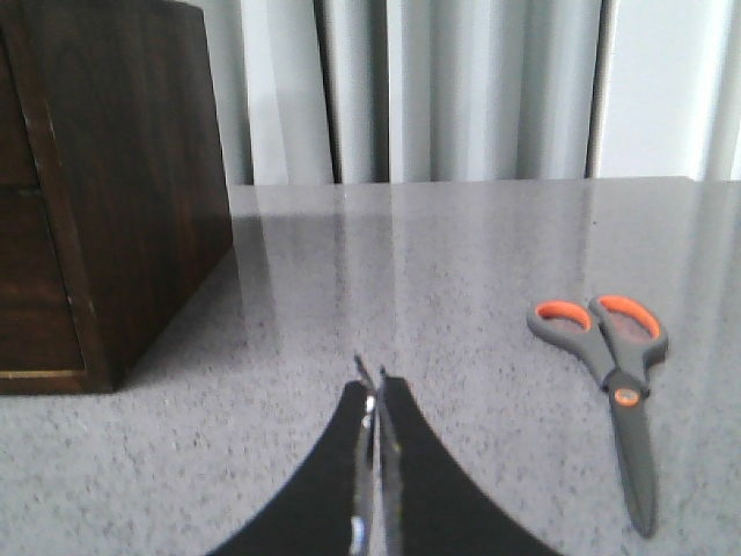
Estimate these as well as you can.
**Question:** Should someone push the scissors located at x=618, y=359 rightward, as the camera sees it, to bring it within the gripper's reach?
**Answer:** No

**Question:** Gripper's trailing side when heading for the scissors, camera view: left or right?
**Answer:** Left

